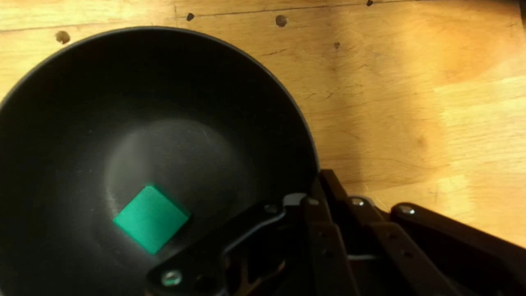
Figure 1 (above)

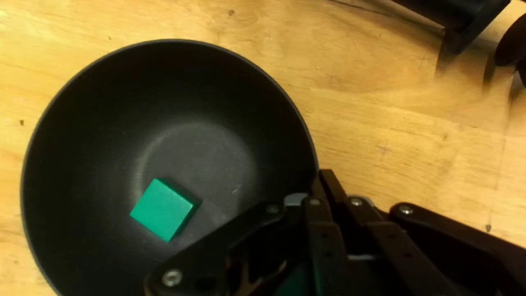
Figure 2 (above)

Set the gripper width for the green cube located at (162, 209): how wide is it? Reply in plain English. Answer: 36 mm or so.
